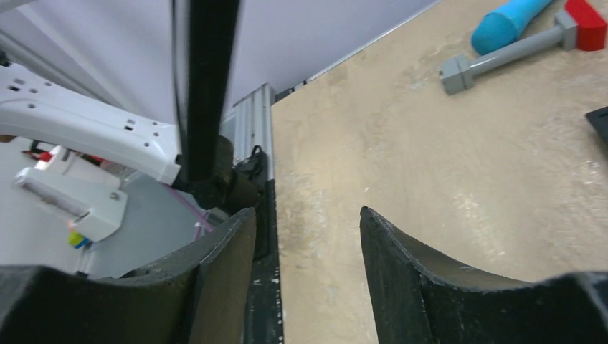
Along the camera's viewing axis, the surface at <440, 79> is 43 centimetres out.
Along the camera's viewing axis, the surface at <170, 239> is 58 centimetres out.
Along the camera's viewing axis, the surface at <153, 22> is 56 centimetres out.
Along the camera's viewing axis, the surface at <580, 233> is 26 centimetres out.
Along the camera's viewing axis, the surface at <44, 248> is 202 centimetres out.
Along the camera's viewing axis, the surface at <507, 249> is 28 centimetres out.
